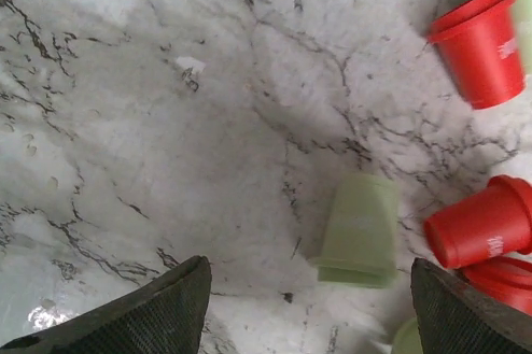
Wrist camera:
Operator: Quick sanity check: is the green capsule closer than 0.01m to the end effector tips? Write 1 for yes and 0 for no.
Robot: 0
